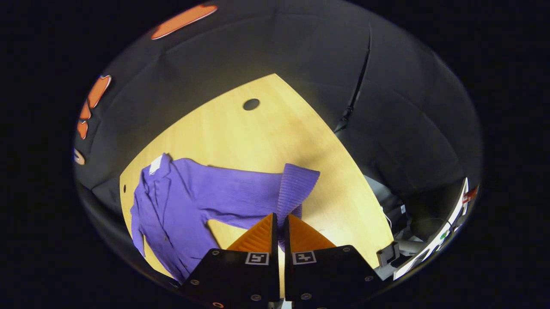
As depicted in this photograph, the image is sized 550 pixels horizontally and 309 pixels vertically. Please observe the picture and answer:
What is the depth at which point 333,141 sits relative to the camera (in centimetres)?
28.4

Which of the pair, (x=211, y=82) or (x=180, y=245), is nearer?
(x=180, y=245)

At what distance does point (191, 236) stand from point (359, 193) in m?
0.391

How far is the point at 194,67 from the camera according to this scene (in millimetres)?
248

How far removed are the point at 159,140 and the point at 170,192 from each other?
0.289 metres

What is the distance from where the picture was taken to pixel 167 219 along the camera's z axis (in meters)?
0.252

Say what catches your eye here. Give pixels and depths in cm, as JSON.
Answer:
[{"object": "pinched sleeve", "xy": [241, 197], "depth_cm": 26.3}]

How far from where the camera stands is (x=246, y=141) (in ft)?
1.052

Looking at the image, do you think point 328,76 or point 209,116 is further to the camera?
point 328,76

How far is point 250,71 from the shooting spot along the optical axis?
36.5 cm

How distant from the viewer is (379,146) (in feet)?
2.185

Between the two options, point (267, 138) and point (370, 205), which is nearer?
point (370, 205)

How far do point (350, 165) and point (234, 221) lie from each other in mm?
270

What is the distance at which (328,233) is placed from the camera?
0.210 m

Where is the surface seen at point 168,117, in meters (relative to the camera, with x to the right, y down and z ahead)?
(-0.400, -0.173, 0.374)

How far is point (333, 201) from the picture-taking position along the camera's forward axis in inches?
9.19

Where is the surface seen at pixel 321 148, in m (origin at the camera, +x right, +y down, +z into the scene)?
(0.096, -0.025, 0.283)

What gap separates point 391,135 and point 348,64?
466mm
